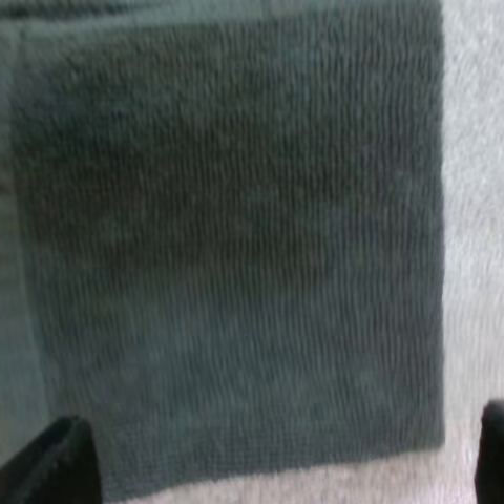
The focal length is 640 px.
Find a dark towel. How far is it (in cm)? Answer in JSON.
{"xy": [200, 263], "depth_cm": 20.3}
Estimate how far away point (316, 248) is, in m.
0.20
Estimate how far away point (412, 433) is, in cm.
22.8
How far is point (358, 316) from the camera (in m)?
0.21
